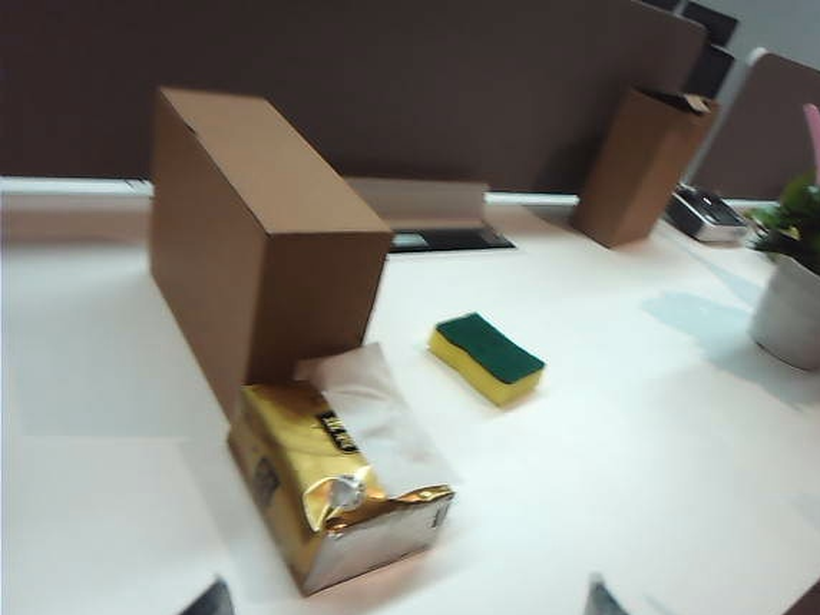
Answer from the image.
### Along the image's horizontal axis, which side of the box @ (268, 250) do the jaws fall on? Format: JSON
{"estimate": "right"}

### On which side of the tissue pack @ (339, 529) does the gripper appear in the picture, right or left? Format: JSON
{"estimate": "right"}

